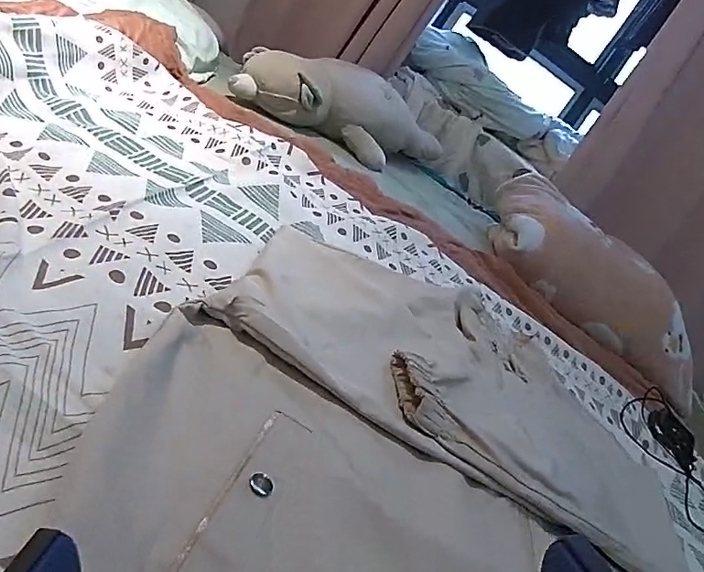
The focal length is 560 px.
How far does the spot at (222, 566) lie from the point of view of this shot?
0.240 metres
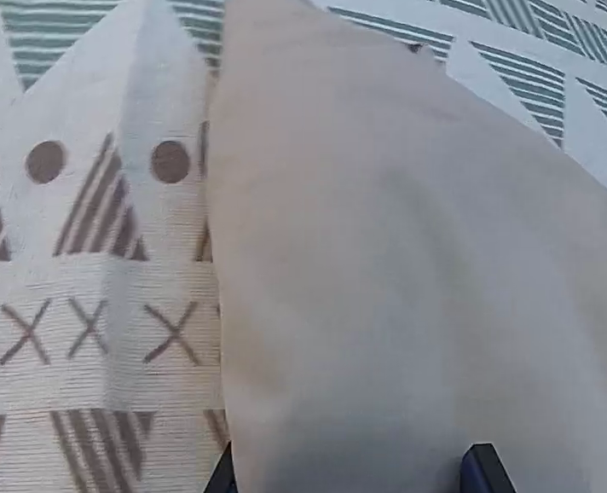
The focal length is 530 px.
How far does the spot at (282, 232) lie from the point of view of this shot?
0.130 metres
